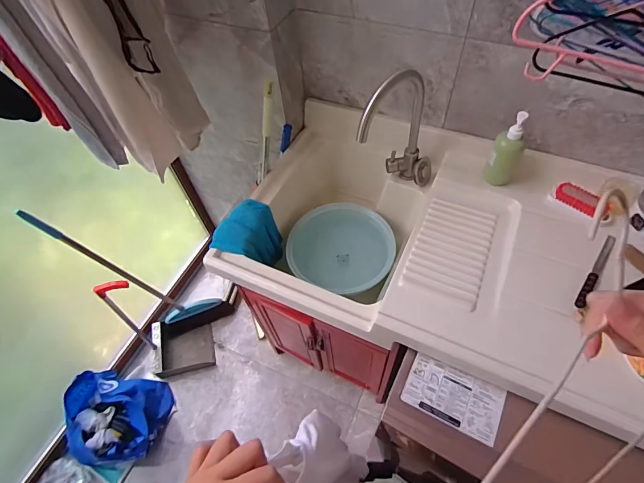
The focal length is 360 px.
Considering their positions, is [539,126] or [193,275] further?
[193,275]

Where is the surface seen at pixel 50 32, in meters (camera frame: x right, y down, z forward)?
(-0.501, -0.386, 0.683)

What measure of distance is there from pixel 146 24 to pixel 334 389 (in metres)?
1.420

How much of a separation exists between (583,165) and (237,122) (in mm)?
1009

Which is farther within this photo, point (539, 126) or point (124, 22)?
point (539, 126)

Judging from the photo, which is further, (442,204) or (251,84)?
(251,84)

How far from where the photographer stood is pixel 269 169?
3.597 feet

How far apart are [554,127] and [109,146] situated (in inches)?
41.74

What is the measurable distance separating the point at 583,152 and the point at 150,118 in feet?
3.437

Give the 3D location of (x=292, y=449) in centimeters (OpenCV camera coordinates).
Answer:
(-3.7, 26.0, 45.5)

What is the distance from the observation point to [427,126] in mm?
1027

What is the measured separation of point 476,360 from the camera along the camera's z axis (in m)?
0.701

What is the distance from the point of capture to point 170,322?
5.495 feet

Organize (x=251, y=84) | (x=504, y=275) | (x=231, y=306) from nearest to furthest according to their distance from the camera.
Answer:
(x=504, y=275)
(x=251, y=84)
(x=231, y=306)

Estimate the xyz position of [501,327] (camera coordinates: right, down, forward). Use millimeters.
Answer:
(365, 176, 730)

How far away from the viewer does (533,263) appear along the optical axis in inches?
32.24

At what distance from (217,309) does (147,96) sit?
115.6 cm

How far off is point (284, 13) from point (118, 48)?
40.9 cm

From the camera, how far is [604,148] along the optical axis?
0.860 m

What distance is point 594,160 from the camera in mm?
884

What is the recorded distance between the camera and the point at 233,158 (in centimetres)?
139.3

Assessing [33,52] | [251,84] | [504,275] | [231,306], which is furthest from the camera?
[231,306]

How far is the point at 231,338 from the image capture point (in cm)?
173.5
